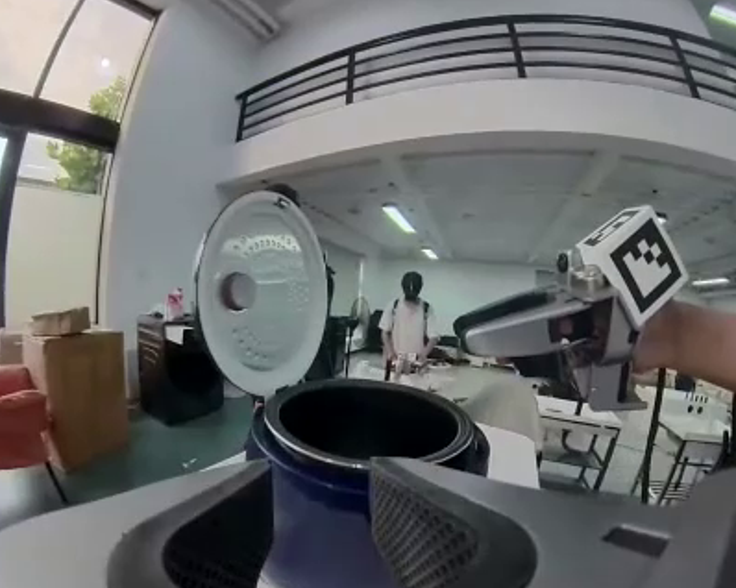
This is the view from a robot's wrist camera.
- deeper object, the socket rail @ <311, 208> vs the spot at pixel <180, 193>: No socket rail in view.
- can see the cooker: Yes.
